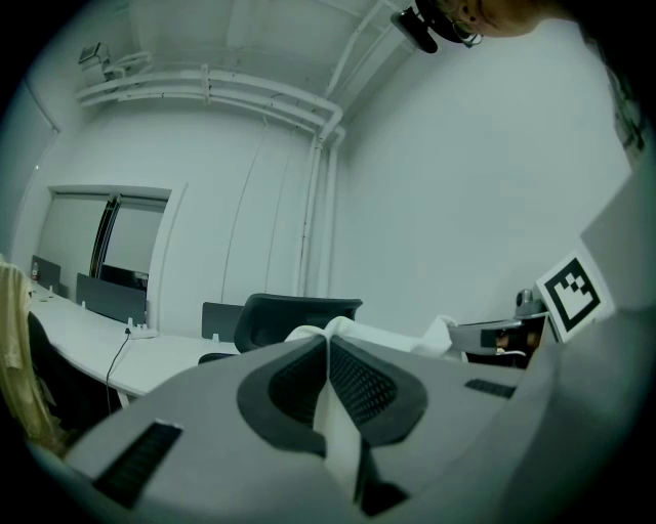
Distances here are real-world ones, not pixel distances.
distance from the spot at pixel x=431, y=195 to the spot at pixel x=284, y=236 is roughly 106 cm
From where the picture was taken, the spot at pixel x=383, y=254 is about 106 cm away.
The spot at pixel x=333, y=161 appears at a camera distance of 150 cm.
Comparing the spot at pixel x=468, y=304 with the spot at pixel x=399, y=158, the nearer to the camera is the spot at pixel x=468, y=304.
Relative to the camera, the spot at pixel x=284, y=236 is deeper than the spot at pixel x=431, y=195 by 44 cm.
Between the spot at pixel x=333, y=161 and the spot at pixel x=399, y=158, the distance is 75 cm.
